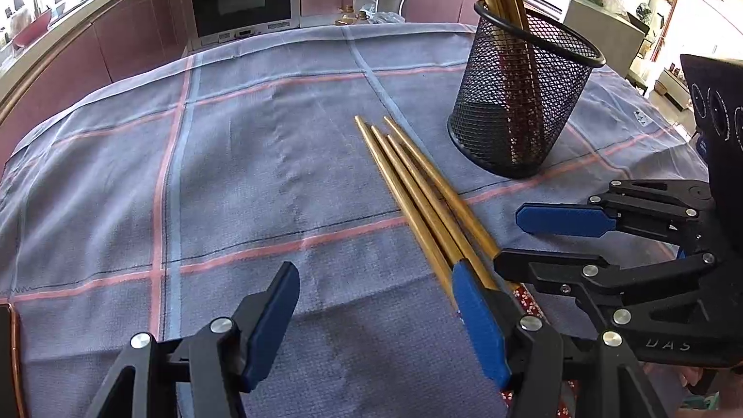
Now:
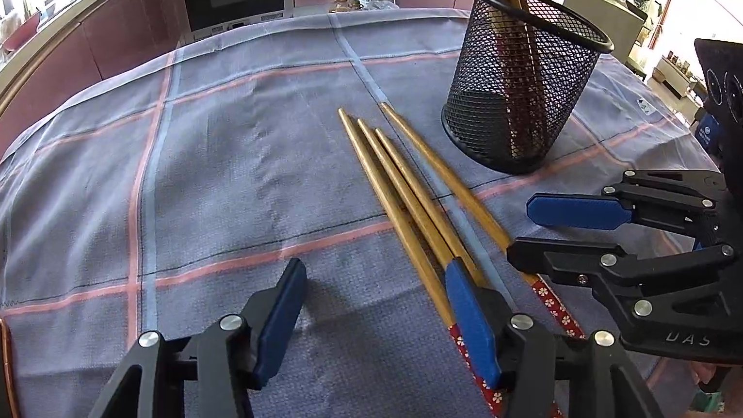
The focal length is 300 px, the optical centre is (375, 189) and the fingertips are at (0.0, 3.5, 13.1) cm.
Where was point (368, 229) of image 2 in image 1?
[382, 223]
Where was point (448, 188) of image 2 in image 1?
[454, 190]
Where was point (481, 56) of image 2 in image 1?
[485, 69]
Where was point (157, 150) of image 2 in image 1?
[180, 147]
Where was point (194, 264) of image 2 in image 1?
[219, 252]
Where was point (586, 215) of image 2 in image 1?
[572, 223]
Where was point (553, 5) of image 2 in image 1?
[552, 22]
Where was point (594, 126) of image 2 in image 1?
[591, 136]
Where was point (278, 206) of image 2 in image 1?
[299, 201]
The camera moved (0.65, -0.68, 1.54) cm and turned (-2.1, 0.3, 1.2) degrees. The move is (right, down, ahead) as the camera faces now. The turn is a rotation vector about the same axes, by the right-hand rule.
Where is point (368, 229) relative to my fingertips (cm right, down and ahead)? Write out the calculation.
In image 1: (382, 223)
Lens distortion: small
Without the rotation = (382, 223) rotated by (2.1, -0.3, -1.2) degrees = (381, 212)
Disparity in y = 212 − 229 = -17 px
Pixels from centre = 212 − 189 = 23 px
Depth = (focal length × move down − pixels from centre × move ahead) ÷ disparity = (300 × (-0.68) − 23 × 1.54) ÷ (-17) = (-204 − 35.42) ÷ (-17) = -239.42 ÷ (-17) = 14.1 cm
Right of the camera = (x − centre x) × depth ÷ focal length = (368 − 375) × 14.1 ÷ 300 = -0.3 cm
Down from the camera = (y − centre y) × depth ÷ focal length = (229 − 189) × 14.1 ÷ 300 = 1.9 cm
Offset = (right, down, depth) − fingertips = (-0.3, 1.9, 14.1) − (0.0, 3.5, 13.1) = (-0.3, -1.6, 1.0) cm
Would the fingertips close on that exact spot? maybe
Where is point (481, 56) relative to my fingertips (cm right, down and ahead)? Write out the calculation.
In image 1: (485, 69)
Lens distortion: too large to triangulate
Depth ≈ 13.6 cm
Right of the camera ≈ 5.4 cm
Down from the camera ≈ -6.9 cm
Offset = (right, down, depth) − fingertips = (5.4, -6.9, 13.6) − (0.0, 3.5, 13.1) = (5.4, -10.4, 0.5) cm
Would the fingertips close on that exact spot? no
